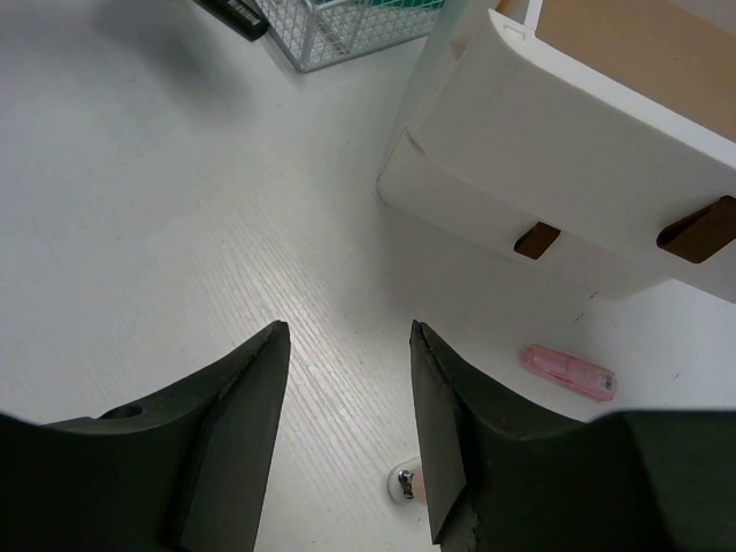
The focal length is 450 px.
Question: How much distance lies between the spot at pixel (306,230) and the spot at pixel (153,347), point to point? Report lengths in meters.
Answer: around 0.143 meters

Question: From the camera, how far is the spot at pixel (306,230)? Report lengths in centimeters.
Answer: around 36.6 centimeters

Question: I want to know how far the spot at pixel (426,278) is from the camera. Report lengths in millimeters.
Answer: around 380 millimeters

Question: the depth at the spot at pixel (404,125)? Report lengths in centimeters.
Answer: around 33.8 centimeters

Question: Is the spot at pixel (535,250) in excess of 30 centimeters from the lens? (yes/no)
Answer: yes

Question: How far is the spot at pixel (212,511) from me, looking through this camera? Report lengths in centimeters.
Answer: around 7.8 centimeters

